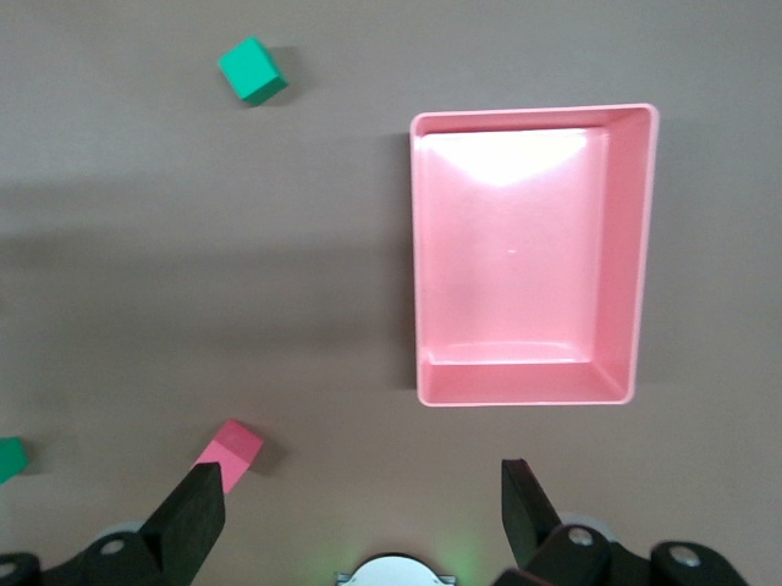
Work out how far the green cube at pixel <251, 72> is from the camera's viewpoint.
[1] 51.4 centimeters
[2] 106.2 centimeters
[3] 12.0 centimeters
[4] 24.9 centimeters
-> 1
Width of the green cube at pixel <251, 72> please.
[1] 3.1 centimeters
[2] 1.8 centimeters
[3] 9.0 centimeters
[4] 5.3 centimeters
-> 4
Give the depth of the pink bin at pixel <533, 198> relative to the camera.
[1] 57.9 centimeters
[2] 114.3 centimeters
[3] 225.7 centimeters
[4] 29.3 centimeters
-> 1
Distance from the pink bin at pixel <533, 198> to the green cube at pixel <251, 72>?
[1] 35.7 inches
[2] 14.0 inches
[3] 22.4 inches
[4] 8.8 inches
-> 2
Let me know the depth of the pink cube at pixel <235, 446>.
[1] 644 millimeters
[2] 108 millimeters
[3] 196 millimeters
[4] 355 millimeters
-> 1
